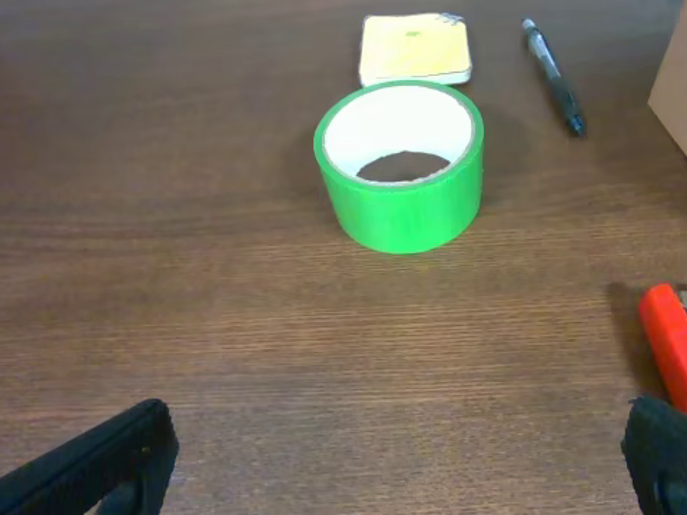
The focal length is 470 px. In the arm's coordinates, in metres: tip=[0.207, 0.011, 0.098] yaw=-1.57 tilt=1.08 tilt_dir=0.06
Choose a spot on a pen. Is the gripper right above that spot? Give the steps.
Pen: pixel (540, 49)
Going straight down, the gripper lands at: (433, 504)
Error right in the picture ≈ 0.088 m
Error up in the picture ≈ 0.299 m
Picture right, in the arm's axes = (cos(yaw), sin(yaw)) = (cos(-1.57), sin(-1.57)) = (0.001, -1.000)
Picture up, in the arm's axes = (-sin(yaw), cos(yaw)) = (1.000, 0.001)
Move = error right × picture right + error up × picture up = 0.088 × (0.001, -1.000) + 0.299 × (1.000, 0.001) = (0.299, -0.088) m
Target = tip + move = (0.207, 0.011) + (0.299, -0.088) = (0.506, -0.077) m
Length of the move = √(0.299² + (-0.088)²) = 0.312 m
Lined up (within 0.02 m)? 0.312 ≥ 0.02, so no
